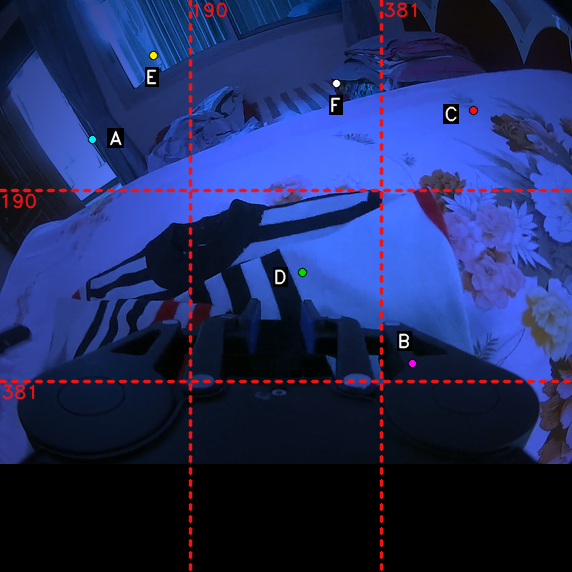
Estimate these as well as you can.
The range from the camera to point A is 153.1 cm.
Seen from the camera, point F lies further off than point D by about 101.5 cm.
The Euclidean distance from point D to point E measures 206.4 cm.
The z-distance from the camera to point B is 6.0 cm.
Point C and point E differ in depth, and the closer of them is point C.
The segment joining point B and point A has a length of 223.0 cm.
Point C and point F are 113.3 cm apart.
